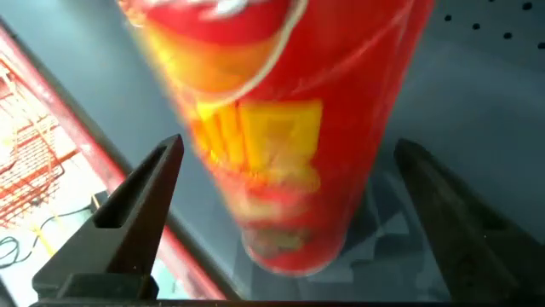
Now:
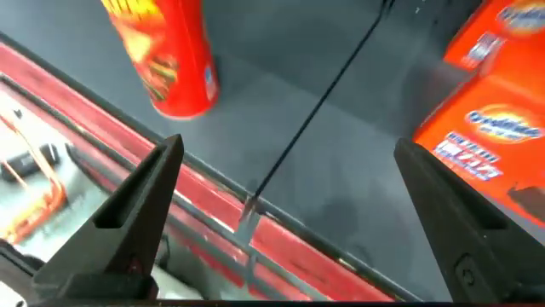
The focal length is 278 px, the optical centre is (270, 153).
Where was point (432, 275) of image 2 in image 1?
out of view
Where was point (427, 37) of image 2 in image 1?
out of view
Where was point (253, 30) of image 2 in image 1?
[401, 126]
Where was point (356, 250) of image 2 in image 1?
out of view
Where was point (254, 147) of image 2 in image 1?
out of view
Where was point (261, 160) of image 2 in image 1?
out of view
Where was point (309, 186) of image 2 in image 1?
out of view
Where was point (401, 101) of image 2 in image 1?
out of view
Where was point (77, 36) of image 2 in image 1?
[168, 122]
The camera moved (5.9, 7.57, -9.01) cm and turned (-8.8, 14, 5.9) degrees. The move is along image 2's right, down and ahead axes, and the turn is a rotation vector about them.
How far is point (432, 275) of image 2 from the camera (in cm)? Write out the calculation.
In image 1: out of view, so can't triangulate
Depth by eye ≈ 19.9 cm
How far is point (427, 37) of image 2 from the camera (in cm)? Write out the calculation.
In image 1: out of view, so can't triangulate
Depth by eye ≈ 30.4 cm
